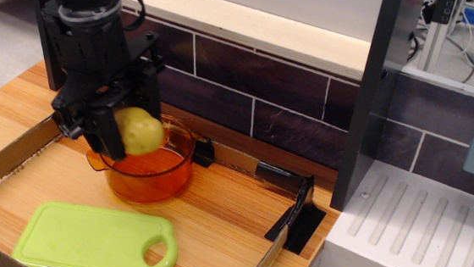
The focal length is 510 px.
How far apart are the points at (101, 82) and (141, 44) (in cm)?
5.2
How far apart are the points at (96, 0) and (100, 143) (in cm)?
10.7
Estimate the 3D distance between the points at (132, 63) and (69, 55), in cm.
4.8
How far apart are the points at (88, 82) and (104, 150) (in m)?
0.058
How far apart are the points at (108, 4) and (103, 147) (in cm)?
10.5
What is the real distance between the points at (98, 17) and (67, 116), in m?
0.067
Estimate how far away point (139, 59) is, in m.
0.383
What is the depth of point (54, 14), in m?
0.333
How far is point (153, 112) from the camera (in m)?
0.398
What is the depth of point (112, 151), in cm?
37.4
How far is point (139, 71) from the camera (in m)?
0.381
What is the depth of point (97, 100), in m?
0.364
